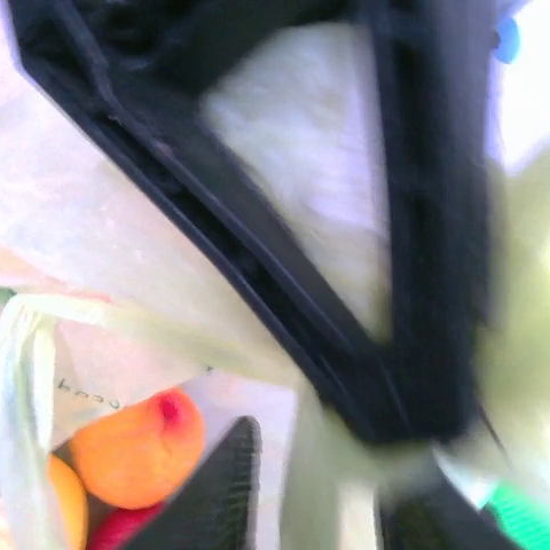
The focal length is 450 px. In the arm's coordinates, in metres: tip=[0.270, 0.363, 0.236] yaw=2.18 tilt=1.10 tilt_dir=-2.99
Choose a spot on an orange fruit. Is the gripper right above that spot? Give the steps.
Orange fruit: pixel (136, 453)
Spot straight below the gripper: (58, 474)
Gap right in the picture ≈ 0.027 m
Gap up in the picture ≈ 0.011 m
Picture right, in the arm's axes = (cos(yaw), sin(yaw)) = (cos(2.18), sin(2.18)) = (-0.572, 0.820)
Picture up, in the arm's axes = (-sin(yaw), cos(yaw)) = (-0.820, -0.572)
Move = gap right · picture right + gap up · picture up = 0.027 · (-0.572, 0.820) + 0.011 · (-0.820, -0.572) = (-0.024, 0.016) m
New position = tip + move = (0.270, 0.363) + (-0.024, 0.016) = (0.246, 0.379) m
Length of the move = √((-0.024)² + 0.016²) = 0.029 m
Lined up (within 0.02 m)? 0.029 ≥ 0.02, so no
